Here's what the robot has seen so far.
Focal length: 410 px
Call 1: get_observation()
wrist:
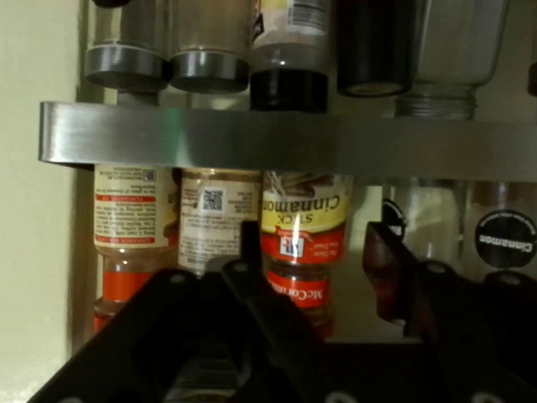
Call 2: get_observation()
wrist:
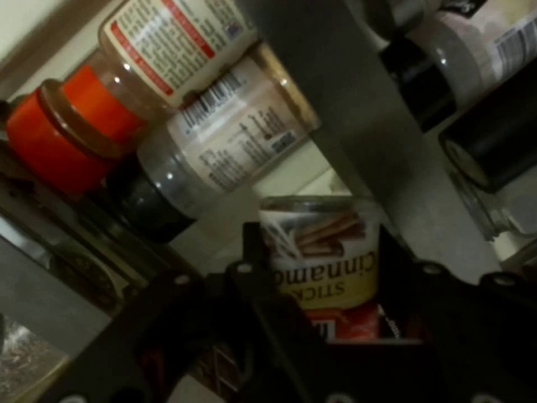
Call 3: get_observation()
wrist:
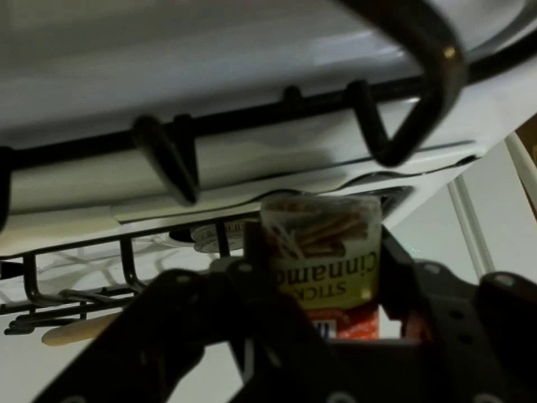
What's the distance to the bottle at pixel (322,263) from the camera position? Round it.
It's roughly 6 inches from the lens.
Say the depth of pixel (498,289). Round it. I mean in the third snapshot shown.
The depth is 5 inches.
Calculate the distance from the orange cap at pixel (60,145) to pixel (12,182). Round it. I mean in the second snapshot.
It comes to 1 inch.
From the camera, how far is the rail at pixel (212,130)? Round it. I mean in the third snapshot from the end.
The camera is 7 inches from the rail at pixel (212,130).
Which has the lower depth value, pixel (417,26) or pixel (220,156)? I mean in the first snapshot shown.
Pretty sure it's pixel (220,156).
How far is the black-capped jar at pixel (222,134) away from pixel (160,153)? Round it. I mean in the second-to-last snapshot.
I get 1 inch.
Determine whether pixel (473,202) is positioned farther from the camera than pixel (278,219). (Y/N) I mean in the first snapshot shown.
Y.
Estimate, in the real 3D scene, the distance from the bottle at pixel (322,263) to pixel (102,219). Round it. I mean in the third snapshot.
It's about 4 inches.
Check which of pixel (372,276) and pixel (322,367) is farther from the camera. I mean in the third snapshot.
Looks like pixel (372,276).
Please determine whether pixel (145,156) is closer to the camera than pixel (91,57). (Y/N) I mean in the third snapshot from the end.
Y.
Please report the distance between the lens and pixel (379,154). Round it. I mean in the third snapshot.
About 4 inches from the camera.
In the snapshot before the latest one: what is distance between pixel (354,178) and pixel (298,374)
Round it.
About 3 inches apart.
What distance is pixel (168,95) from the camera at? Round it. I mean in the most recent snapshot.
5 inches.
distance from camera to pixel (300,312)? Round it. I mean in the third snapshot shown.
I'd say 4 inches.
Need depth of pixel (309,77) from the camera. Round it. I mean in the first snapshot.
8 inches, roughly.
